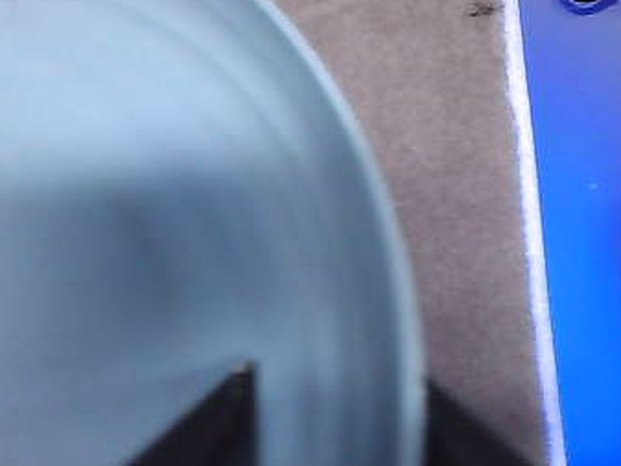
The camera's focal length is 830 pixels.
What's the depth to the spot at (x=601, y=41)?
950 millimeters
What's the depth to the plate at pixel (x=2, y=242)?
160 millimeters
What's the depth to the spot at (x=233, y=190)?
150 millimeters
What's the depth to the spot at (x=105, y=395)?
154 millimeters
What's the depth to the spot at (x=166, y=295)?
155 millimeters
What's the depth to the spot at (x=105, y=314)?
157 millimeters
